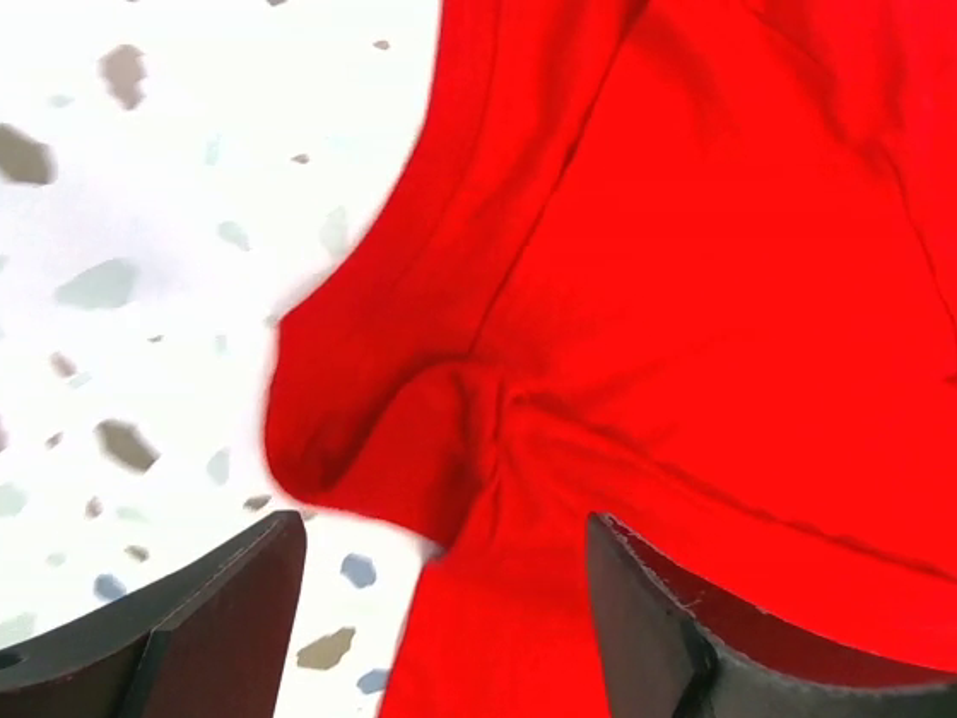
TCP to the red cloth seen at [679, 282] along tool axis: 110 millimeters
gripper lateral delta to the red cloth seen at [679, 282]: 79 millimeters to the right
